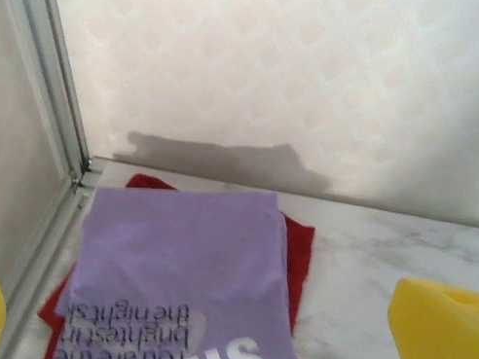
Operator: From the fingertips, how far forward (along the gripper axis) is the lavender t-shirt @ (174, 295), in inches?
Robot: About 7.4 inches.
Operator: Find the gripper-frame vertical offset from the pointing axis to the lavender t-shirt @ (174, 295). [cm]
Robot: Down 19.8 centimeters.
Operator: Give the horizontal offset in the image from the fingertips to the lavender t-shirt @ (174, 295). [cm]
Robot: Left 2.0 centimeters.
